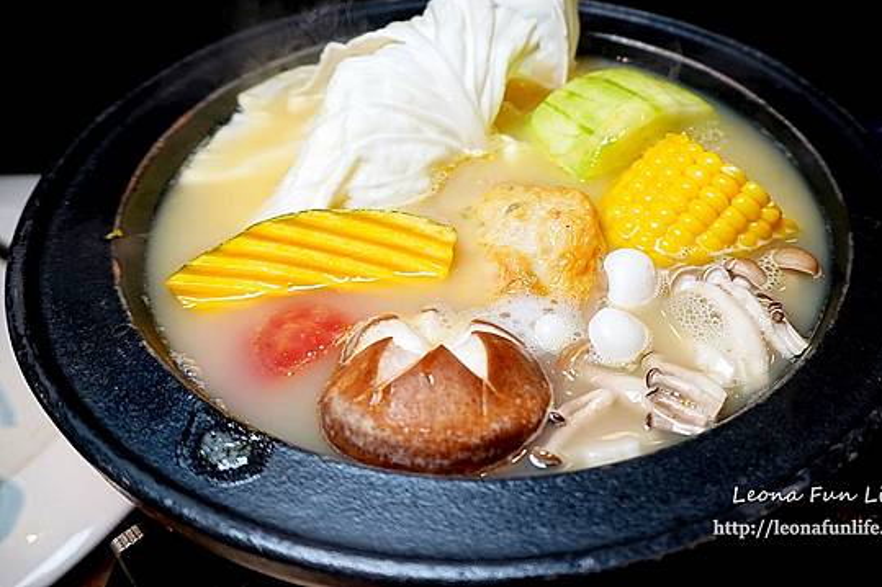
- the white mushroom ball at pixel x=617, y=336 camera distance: 379mm
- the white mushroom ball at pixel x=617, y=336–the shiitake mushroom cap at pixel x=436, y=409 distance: 62mm
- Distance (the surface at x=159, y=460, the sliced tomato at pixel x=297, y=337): 61mm
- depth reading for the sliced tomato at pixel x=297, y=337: 387mm
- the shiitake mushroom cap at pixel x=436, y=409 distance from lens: 341mm
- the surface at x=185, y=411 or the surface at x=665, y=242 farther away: the surface at x=665, y=242
